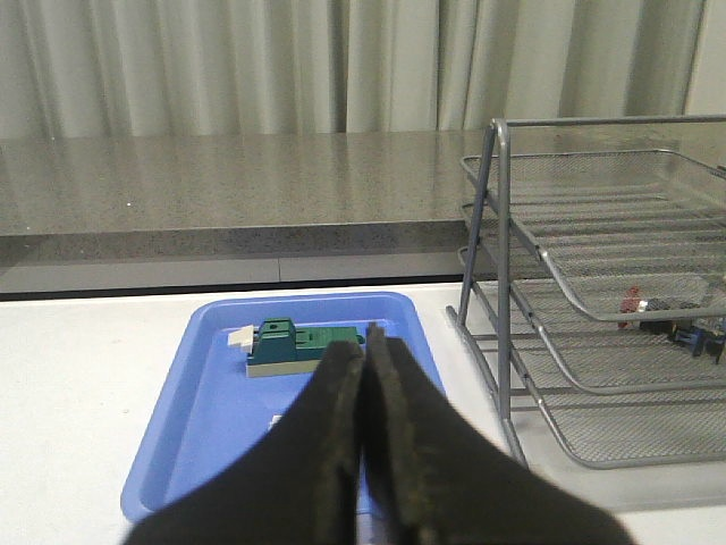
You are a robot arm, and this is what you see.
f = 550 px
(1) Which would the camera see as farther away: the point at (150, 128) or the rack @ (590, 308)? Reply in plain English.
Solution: The more distant is the point at (150, 128).
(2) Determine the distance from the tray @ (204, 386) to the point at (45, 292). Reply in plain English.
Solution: It comes to 33.3 cm.
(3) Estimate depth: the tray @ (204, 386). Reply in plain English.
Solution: I'd say 56.6 cm.
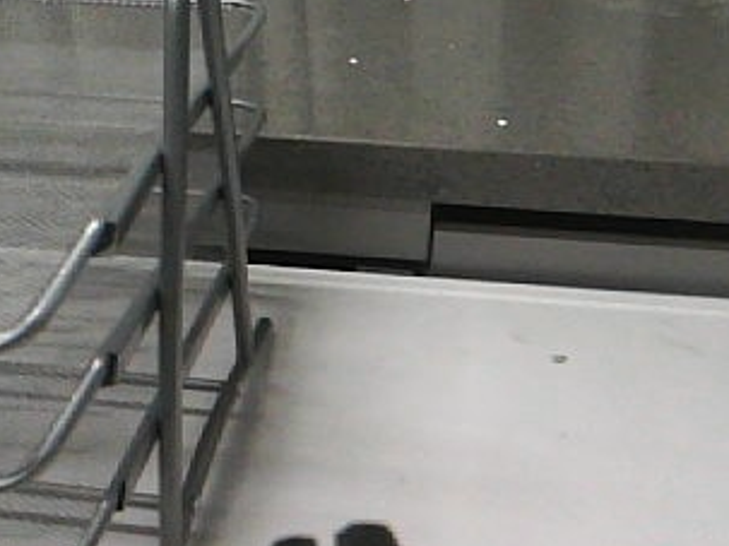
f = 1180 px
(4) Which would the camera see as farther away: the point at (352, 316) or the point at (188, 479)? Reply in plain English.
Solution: The more distant is the point at (352, 316).
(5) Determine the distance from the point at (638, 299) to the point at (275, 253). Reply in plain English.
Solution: It comes to 23.6 cm.
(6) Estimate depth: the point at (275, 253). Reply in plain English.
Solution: I'd say 78.5 cm.
